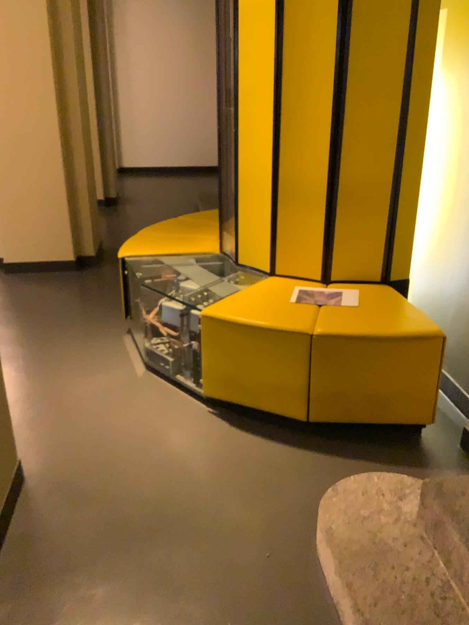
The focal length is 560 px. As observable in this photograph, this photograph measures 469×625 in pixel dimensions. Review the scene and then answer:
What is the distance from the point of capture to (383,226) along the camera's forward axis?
8.74 ft

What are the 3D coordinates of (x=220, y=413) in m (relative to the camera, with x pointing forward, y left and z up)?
(2.59, 0.06, -0.46)

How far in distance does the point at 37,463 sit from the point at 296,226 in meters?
1.57

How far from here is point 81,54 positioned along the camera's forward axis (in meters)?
4.18

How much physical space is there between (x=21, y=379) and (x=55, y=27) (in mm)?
2615

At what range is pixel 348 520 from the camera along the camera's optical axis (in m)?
1.74

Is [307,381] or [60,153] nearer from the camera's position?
[307,381]

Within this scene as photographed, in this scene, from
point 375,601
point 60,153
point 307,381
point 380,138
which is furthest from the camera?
point 60,153

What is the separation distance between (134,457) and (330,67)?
1.85m

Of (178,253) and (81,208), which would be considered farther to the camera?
(81,208)

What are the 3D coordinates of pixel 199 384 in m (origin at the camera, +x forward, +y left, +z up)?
(2.63, 0.16, -0.34)

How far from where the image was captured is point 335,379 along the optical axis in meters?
2.31

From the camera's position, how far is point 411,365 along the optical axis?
2.28m

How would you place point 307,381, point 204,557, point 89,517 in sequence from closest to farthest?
point 204,557 → point 89,517 → point 307,381

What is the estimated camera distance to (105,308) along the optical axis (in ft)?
12.4

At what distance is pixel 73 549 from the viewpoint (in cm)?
181

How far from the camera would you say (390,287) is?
2753 mm

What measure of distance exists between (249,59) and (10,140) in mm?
2297

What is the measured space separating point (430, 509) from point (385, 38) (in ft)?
6.19

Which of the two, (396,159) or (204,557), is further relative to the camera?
(396,159)

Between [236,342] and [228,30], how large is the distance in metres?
1.51

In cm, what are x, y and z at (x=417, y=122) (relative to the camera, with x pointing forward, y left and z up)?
(246, -80, 84)

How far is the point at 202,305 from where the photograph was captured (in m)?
2.66
